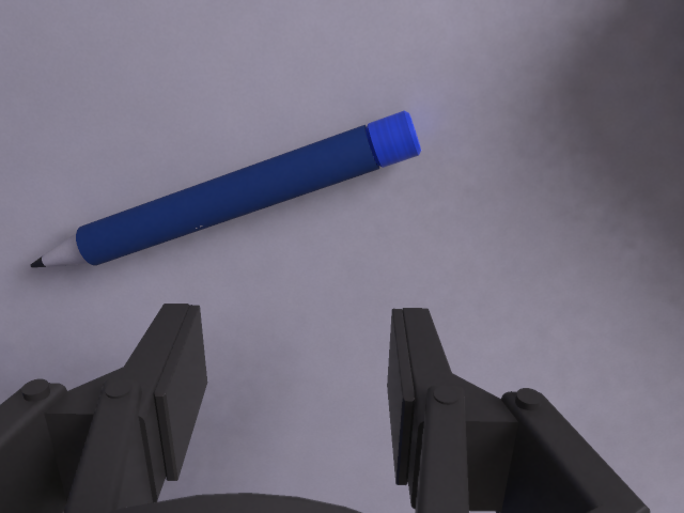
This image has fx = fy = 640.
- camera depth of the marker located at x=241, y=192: 16.5 centimetres
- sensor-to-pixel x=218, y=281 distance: 19.2 centimetres
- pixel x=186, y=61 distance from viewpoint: 16.1 centimetres
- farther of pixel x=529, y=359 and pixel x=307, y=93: pixel x=529, y=359
